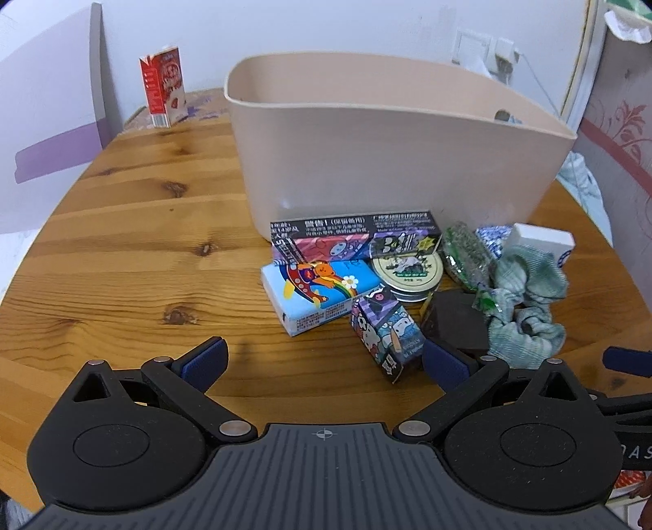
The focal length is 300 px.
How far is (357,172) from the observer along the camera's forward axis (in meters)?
0.175

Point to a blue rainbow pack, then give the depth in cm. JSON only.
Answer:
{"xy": [322, 294], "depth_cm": 18.1}

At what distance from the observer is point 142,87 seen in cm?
51.4

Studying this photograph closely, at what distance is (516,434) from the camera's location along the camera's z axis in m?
0.050

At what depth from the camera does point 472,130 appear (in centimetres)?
15.5

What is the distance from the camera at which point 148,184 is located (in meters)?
0.297

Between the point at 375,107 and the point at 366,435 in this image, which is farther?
the point at 375,107

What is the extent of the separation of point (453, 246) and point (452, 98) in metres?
0.252

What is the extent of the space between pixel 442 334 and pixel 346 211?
10.0cm

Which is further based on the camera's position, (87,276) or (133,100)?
(133,100)

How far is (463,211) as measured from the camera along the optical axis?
21.5cm

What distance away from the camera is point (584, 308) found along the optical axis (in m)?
0.204

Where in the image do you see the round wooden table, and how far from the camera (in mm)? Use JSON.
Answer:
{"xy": [122, 245], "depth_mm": 234}

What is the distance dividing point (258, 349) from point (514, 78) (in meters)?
0.813

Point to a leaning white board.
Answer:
[49, 114]

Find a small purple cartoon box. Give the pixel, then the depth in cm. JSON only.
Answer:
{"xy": [387, 338], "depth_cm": 16.3}

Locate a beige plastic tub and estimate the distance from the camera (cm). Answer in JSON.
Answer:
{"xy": [391, 163], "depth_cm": 17.1}

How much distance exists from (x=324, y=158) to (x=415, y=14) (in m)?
0.572

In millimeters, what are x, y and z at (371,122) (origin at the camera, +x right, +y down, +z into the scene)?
(24, -77, 147)

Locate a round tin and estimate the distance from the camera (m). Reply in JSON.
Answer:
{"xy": [408, 271], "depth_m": 0.199}

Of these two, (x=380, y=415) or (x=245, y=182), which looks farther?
(x=245, y=182)

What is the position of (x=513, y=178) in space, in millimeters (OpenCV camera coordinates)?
(144, -68, 193)

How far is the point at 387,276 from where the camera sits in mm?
196
